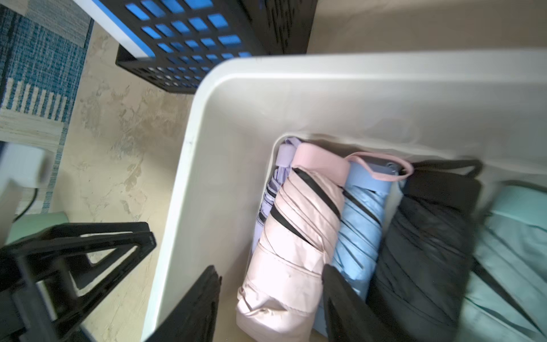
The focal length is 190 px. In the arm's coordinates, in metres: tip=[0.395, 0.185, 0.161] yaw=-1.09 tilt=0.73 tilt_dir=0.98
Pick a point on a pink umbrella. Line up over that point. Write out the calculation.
Pink umbrella: pixel (296, 236)
Spot straight below the gripper: (302, 251)
Gap right in the picture ≈ -0.005 m
Gap up in the picture ≈ 0.010 m
Picture right, in the arm's axes = (cos(yaw), sin(yaw)) = (cos(-1.09), sin(-1.09)) = (0.462, -0.887)
Picture up, in the arm's axes = (-sin(yaw), cos(yaw)) = (0.887, 0.462)
Move = gap right × picture right + gap up × picture up = -0.005 × (0.462, -0.887) + 0.010 × (0.887, 0.462) = (0.007, 0.009) m
Target = tip + move = (0.395, 0.185) + (0.007, 0.009) = (0.402, 0.194) m
Length of the move = √(0.007² + 0.009²) = 0.011 m
Lined up already (within 0.02 m)? 0.011 < 0.02, so yes
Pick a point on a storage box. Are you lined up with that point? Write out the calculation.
Storage box: pixel (207, 148)
Spot straight below the gripper: (302, 251)
Gap right in the picture ≈ -0.052 m
Gap up in the picture ≈ 0.069 m
Picture right, in the arm's axes = (cos(yaw), sin(yaw)) = (cos(-1.09), sin(-1.09)) = (0.462, -0.887)
Picture up, in the arm's axes = (-sin(yaw), cos(yaw)) = (0.887, 0.462)
Move = gap right × picture right + gap up × picture up = -0.052 × (0.462, -0.887) + 0.069 × (0.887, 0.462) = (0.037, 0.078) m
Target = tip + move = (0.395, 0.185) + (0.037, 0.078) = (0.432, 0.263) m
Length of the move = √(0.037² + 0.078²) = 0.086 m
Lined up (within 0.02 m)? 0.086 ≥ 0.02, so no
